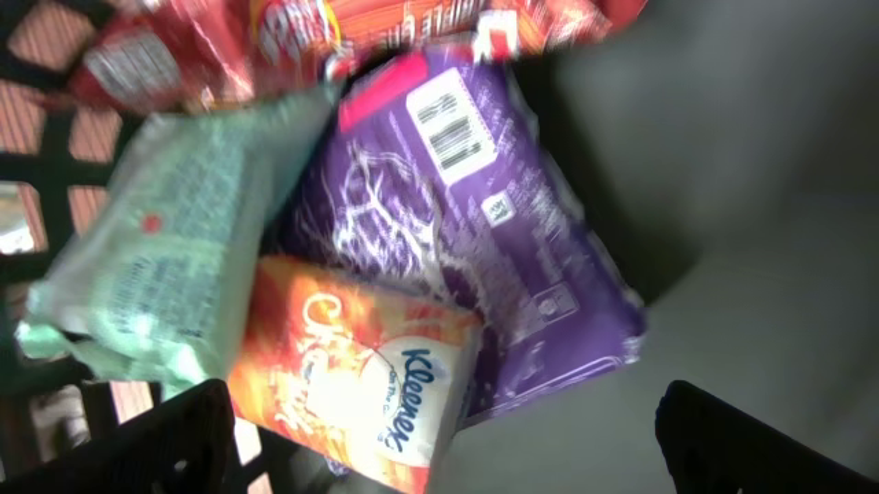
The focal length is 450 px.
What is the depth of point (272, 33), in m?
0.13
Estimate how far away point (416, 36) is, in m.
0.13
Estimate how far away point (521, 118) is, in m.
0.15
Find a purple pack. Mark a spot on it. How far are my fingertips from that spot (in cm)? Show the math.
Where the fingertips would meet: at (438, 405), depth ~ 9.5 cm
Purple pack: at (431, 207), depth ~ 14.1 cm
Ahead = object depth - fingertip depth = 14.1 - 9.5 = 4.6 cm
Right of the fingertips ~ -0.2 cm
Down from the fingertips ~ -4.6 cm
Distance = sqrt(ahead**2 + right**2 + down**2) = sqrt(4.6**2 + (-0.2)**2 + (-4.6)**2) = 6.5 cm
